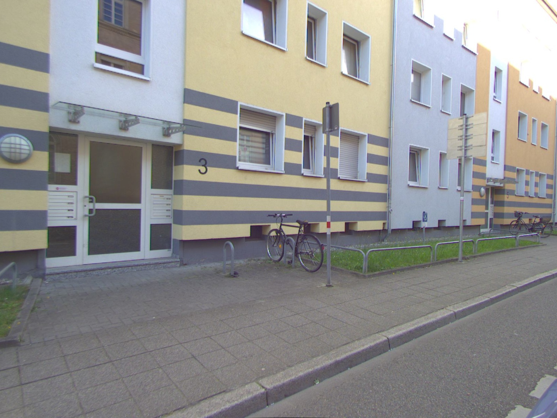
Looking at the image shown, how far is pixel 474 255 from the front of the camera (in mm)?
8952

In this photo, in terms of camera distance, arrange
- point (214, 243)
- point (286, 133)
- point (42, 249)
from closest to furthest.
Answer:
point (42, 249) < point (214, 243) < point (286, 133)

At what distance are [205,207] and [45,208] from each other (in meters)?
2.57

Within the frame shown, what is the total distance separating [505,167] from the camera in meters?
16.1

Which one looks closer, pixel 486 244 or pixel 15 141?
pixel 15 141

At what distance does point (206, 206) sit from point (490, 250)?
26.1ft

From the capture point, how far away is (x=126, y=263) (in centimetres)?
606

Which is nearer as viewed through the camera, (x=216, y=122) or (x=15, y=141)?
(x=15, y=141)

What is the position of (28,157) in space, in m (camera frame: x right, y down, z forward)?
(-3.57, -0.71, 5.07)

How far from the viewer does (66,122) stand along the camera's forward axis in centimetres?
544

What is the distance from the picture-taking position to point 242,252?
7650mm

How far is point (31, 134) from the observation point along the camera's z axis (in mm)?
5110

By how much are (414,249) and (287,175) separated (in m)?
3.50

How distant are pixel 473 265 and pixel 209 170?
6168 mm

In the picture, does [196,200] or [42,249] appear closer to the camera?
[42,249]

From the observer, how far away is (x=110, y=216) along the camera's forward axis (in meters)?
6.23

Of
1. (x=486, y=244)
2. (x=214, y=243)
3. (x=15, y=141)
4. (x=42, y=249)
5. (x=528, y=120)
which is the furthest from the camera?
(x=528, y=120)

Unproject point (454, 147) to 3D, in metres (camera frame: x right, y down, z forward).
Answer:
(4.48, -1.50, 8.59)

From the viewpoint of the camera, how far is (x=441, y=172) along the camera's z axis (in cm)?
1325

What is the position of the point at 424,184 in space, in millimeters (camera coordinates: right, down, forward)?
(5132, -842, 11963)

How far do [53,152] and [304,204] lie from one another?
17.1ft

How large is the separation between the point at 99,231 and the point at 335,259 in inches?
179

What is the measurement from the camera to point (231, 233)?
728 centimetres
